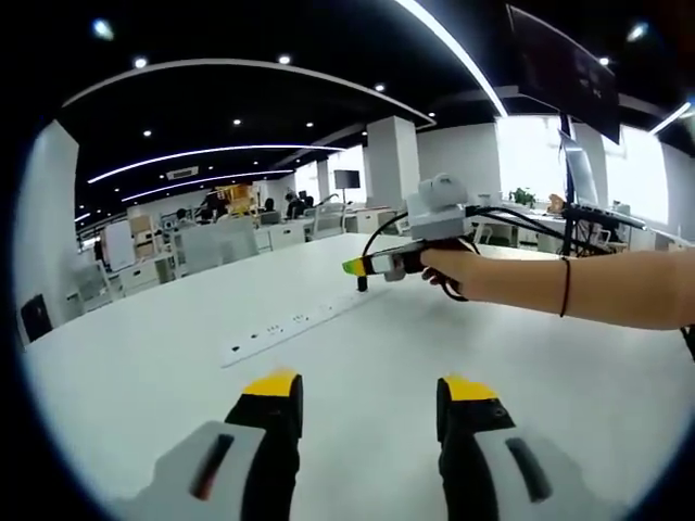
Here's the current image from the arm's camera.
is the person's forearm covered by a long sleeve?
No, the forearm is bare apart from a thin dark band near the wrist.
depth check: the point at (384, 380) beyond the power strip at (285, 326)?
No.
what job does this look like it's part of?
It looks like someone is using a hand-held gripper to plug something into or unplug it from a power strip.
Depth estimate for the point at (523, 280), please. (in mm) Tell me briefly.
The distance from the camera to the point at (523, 280) is 185 mm.
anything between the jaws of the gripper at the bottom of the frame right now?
No object is between them; the jaws are open and empty.
